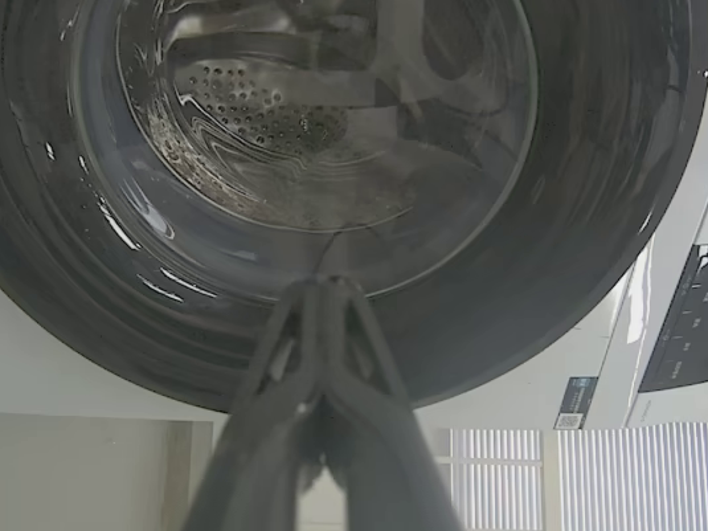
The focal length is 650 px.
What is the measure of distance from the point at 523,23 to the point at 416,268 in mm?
197

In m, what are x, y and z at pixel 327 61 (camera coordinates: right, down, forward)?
(-0.019, -0.141, 0.446)

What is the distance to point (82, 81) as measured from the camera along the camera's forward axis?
43.3 cm

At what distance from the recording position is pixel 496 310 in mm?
476

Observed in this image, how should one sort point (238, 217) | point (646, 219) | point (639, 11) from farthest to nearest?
point (238, 217)
point (646, 219)
point (639, 11)

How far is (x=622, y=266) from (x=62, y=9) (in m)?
0.399

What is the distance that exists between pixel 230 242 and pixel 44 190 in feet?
0.501

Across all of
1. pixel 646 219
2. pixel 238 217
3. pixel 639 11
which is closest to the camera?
pixel 639 11

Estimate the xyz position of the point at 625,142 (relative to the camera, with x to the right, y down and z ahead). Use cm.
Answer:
(16.6, -7.6, 40.2)

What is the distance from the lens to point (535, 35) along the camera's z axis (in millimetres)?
392

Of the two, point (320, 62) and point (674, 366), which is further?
point (674, 366)

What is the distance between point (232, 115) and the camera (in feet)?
1.559

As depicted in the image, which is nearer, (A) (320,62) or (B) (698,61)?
(B) (698,61)

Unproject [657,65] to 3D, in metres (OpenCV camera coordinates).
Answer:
(0.173, -0.115, 0.373)

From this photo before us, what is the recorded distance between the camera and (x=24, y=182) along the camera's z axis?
16.65 inches

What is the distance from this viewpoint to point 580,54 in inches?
15.08

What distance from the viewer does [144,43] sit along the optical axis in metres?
0.441

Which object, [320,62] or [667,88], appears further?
[320,62]

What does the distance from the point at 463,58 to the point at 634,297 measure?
0.230m

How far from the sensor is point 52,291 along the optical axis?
46.0 centimetres

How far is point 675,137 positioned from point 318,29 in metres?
0.237

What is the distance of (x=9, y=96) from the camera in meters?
0.396

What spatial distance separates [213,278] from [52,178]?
146 millimetres
